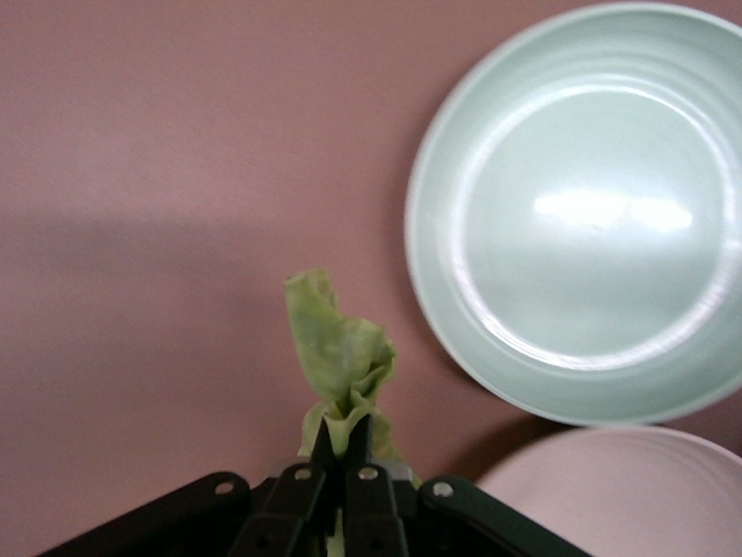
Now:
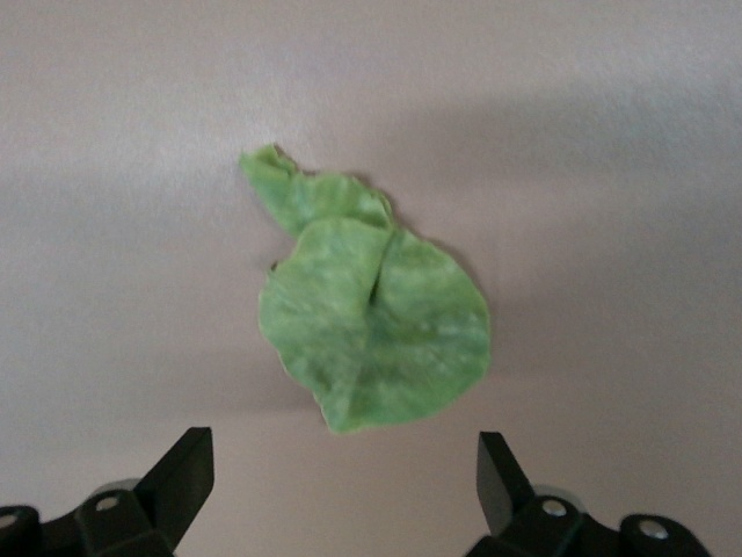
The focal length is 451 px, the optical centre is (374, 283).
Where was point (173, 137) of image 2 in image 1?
out of view
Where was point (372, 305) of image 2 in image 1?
out of view
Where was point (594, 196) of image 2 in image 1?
[122, 182]
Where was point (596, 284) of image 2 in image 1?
[126, 256]
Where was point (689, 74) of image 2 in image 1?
[188, 102]
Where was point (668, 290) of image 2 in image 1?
[181, 271]
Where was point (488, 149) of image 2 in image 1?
[44, 130]
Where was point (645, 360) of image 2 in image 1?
[166, 330]
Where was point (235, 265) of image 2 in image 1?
out of view
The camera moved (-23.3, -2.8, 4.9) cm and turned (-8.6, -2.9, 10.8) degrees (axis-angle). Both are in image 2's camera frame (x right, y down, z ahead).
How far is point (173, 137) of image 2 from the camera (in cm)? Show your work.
In image 1: out of view, so can't triangulate
Depth ≈ 19.7 cm
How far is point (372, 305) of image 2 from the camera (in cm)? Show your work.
In image 1: out of view, so can't triangulate
Depth ≈ 20.6 cm
